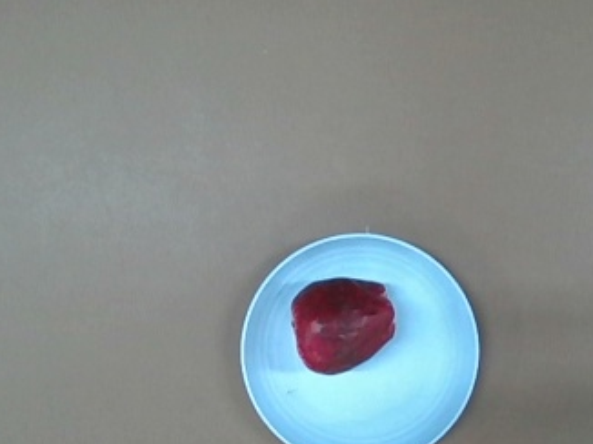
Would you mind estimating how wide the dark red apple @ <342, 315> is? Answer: 3.0 inches
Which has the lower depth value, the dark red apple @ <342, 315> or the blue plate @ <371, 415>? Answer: the dark red apple
